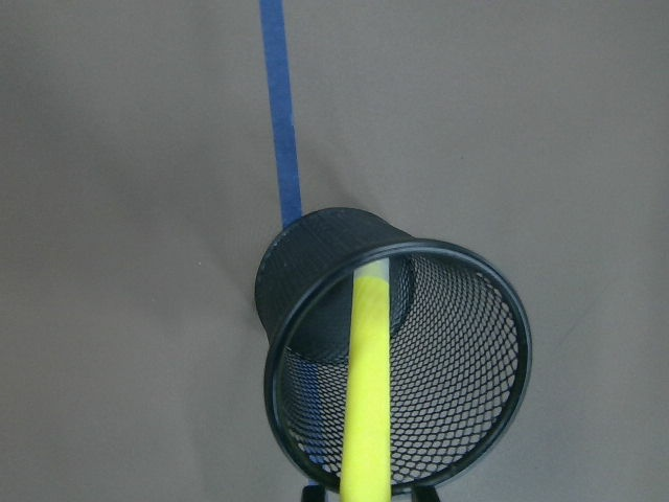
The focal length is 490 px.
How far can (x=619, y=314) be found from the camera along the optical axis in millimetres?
288

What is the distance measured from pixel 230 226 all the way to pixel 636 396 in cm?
27.2

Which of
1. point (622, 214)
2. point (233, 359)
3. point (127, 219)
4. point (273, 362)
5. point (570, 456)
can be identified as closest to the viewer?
point (273, 362)

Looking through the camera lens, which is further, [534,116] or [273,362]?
[534,116]

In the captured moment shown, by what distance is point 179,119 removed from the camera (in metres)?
0.211

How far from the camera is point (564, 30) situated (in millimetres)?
240

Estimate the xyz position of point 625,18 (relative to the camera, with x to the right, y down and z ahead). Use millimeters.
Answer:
(148, -120, 246)

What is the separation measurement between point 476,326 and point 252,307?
0.107 m

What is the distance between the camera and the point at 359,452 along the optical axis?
0.145m

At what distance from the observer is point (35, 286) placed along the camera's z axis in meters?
0.213

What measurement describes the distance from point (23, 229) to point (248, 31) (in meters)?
0.128

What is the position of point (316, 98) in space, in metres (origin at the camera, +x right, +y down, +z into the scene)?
(-0.008, -0.070, 0.221)

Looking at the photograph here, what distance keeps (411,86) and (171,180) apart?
4.69 inches

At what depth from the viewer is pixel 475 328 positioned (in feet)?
0.629

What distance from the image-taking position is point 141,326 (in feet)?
0.748

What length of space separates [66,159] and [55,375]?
0.327 ft

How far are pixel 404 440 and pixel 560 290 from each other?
0.452ft

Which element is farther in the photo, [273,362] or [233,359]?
[233,359]

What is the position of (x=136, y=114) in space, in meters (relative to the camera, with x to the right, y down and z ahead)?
(-0.084, -0.059, 0.207)

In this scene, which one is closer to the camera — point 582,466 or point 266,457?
point 266,457

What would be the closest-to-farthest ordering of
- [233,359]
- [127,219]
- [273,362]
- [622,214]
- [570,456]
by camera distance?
1. [273,362]
2. [127,219]
3. [233,359]
4. [622,214]
5. [570,456]

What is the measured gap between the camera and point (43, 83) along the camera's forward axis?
0.196m

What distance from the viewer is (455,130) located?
0.785ft
